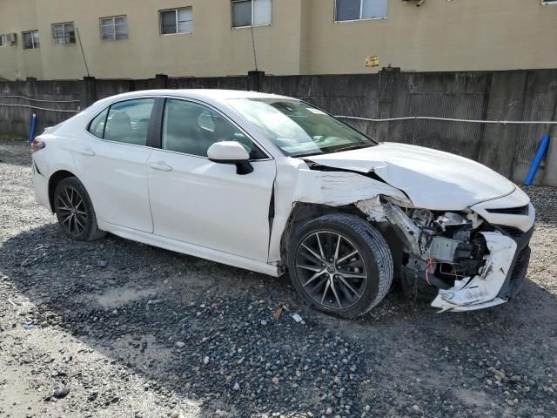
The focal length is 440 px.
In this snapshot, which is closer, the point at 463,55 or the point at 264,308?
the point at 264,308

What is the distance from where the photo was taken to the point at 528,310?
3402 mm

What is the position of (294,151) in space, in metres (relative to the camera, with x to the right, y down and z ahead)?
(0.13, -0.45, 3.44)

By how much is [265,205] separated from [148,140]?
4.61 ft

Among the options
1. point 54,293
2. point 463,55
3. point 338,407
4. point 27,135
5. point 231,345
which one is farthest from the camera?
point 27,135

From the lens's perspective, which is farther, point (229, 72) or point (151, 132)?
point (229, 72)

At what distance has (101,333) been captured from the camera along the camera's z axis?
10.3ft

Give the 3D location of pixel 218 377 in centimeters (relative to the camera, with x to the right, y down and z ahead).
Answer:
(-36, 101, 265)

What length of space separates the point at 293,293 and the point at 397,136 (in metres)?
5.68

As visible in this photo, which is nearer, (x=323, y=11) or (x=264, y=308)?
(x=264, y=308)

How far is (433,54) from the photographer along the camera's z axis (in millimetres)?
11578

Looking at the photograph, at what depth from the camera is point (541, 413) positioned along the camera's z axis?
236cm

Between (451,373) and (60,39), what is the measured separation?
2156cm

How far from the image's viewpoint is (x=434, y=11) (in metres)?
11.3

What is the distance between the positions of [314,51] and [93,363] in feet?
40.3

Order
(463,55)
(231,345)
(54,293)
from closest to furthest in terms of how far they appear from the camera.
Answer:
(231,345) < (54,293) < (463,55)

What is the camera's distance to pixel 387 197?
9.92 feet

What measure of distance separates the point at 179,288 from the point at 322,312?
1257mm

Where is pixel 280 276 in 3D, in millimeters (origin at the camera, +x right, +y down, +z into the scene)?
(19, 580, 3799)

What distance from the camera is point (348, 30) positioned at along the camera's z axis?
1270cm

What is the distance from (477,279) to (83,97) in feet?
43.0

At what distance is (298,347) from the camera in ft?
9.62
